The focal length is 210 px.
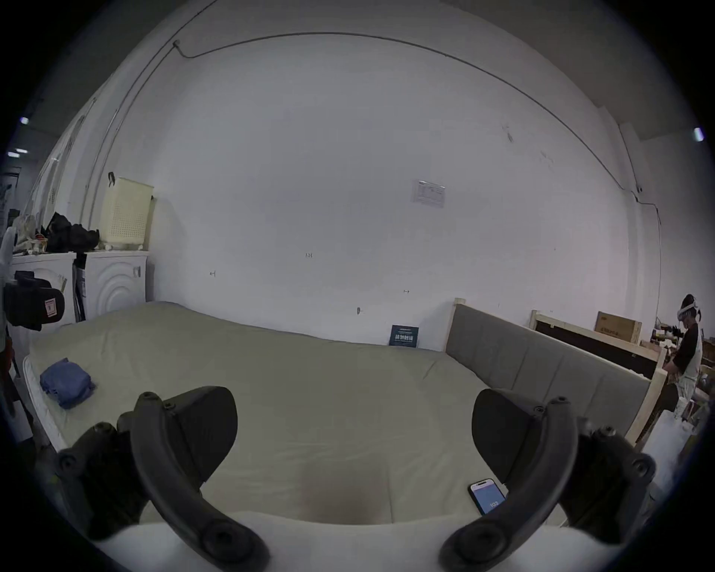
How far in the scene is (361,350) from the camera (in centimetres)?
110.0

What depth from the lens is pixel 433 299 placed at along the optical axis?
4.222ft

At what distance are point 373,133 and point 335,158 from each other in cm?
31.9

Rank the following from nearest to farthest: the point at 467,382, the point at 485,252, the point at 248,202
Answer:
1. the point at 467,382
2. the point at 248,202
3. the point at 485,252

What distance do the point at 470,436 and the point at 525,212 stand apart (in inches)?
65.31

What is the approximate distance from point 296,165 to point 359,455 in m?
1.435

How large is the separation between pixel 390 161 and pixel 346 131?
365 millimetres

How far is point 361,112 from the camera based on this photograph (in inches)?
44.85

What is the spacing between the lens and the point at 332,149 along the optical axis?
1.159 m

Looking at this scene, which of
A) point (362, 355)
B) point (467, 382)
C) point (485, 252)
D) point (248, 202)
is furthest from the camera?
point (485, 252)

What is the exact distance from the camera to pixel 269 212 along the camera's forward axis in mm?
1173

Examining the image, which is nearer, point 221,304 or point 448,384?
point 448,384

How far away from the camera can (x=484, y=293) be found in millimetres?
1308

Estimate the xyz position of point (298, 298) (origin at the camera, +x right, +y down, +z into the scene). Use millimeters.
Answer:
(-352, 71, 1231)

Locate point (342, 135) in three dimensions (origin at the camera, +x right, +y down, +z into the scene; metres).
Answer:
(-0.101, -0.984, 1.151)

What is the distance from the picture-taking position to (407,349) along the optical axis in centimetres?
118.1

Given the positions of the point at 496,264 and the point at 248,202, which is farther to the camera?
the point at 496,264

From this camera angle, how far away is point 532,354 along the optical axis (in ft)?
1.791

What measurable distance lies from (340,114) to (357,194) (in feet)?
2.090

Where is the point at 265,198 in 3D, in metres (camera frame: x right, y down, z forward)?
(-0.569, -0.547, 1.163)

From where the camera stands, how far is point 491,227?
4.169ft

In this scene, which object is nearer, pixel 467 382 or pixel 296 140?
pixel 467 382

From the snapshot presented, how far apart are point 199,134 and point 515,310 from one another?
283.8 cm
